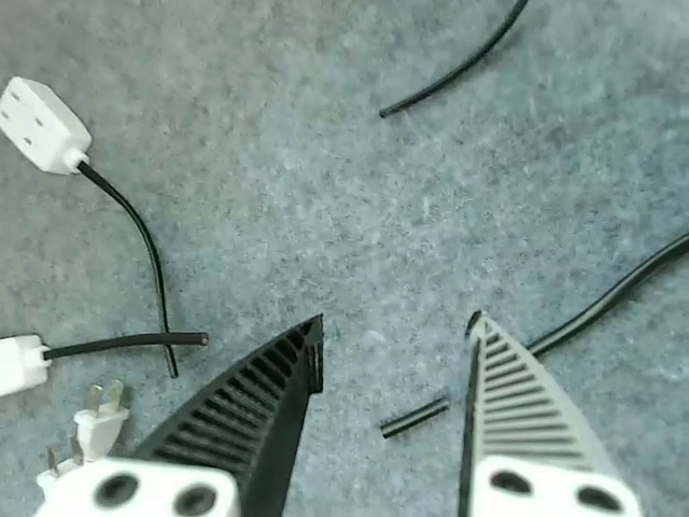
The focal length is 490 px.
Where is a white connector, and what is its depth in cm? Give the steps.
Position in the image: (16, 363)
Edge pixels: (25, 335), (25, 389)
Size in the image = 389 - 335 = 54 px
Actual size ≈ 2.8 cm
Depth = focal length × actual size / size in the image = 490 × 2.8 / 54 = 25.4 cm
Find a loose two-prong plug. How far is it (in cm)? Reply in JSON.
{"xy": [93, 430], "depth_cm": 22.8}
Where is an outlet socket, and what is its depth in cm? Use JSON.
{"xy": [40, 123], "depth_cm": 24.5}
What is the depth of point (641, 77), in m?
0.16
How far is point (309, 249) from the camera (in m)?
0.21
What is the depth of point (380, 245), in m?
0.20
